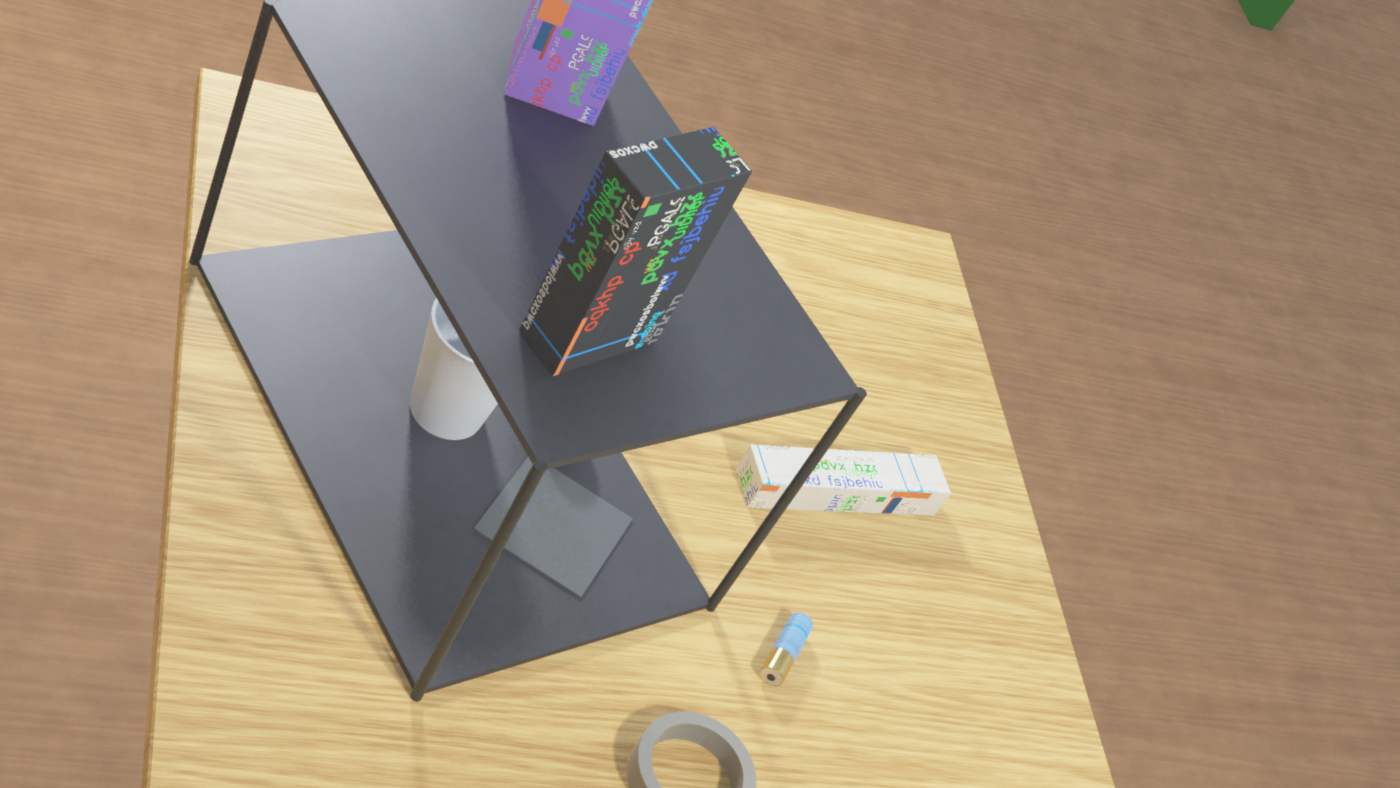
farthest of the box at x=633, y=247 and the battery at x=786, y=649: battery
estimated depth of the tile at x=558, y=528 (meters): 1.52
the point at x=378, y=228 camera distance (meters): 1.68
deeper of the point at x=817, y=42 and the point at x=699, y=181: point at x=817, y=42
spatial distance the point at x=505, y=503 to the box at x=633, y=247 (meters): 0.42
